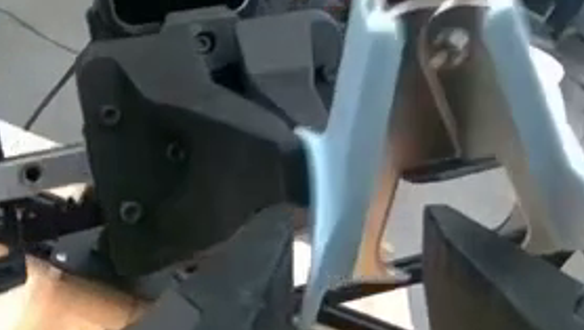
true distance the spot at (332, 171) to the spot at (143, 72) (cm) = 8
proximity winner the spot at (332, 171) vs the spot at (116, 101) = spot at (332, 171)
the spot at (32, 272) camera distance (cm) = 64
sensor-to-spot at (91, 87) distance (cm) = 17
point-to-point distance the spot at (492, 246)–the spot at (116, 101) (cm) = 11
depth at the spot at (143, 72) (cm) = 16
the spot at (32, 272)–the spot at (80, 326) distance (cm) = 7
